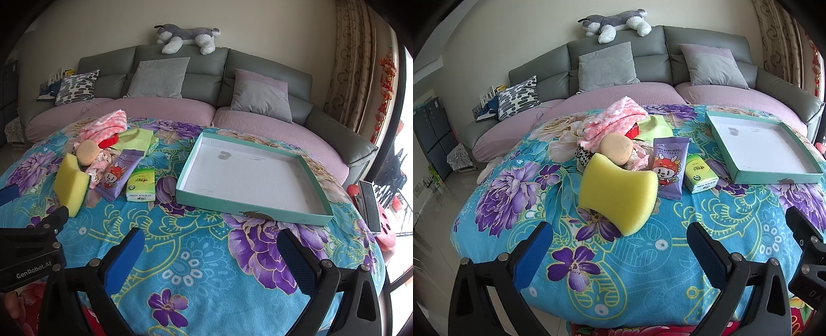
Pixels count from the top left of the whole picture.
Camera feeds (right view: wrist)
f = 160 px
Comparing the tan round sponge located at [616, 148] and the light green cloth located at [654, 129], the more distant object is the light green cloth.
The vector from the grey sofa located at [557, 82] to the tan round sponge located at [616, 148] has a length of 48.3 inches.
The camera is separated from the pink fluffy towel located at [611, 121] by 10.4 inches.
